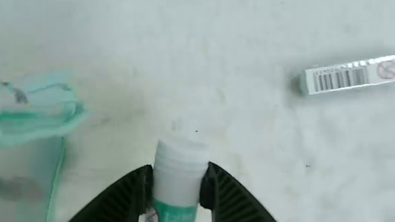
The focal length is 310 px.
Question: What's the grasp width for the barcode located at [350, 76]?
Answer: About 11mm.

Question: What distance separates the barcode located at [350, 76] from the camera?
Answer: About 193mm.

